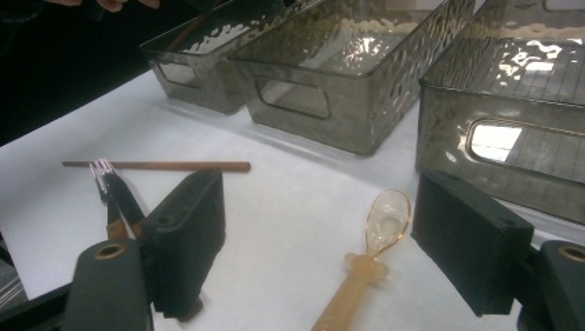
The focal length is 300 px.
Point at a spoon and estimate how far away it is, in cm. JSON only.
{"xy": [391, 215], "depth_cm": 21.0}
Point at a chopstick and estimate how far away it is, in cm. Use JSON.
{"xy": [235, 167], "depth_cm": 28.0}
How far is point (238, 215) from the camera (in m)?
0.24
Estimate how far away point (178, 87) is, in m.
0.40
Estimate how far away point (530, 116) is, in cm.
15.3
